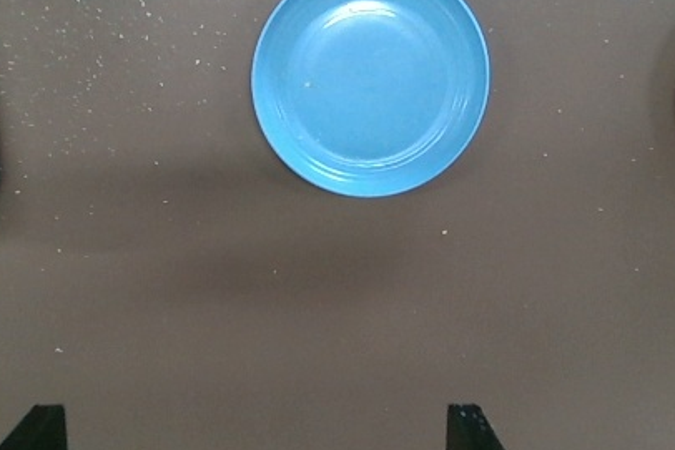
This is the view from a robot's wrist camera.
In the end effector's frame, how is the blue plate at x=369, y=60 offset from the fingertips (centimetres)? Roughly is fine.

Right by 7 centimetres, then up by 13 centimetres, then forward by 40 centimetres.

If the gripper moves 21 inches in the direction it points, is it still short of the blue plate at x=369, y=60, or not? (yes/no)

No.

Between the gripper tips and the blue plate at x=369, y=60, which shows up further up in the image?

The blue plate at x=369, y=60.

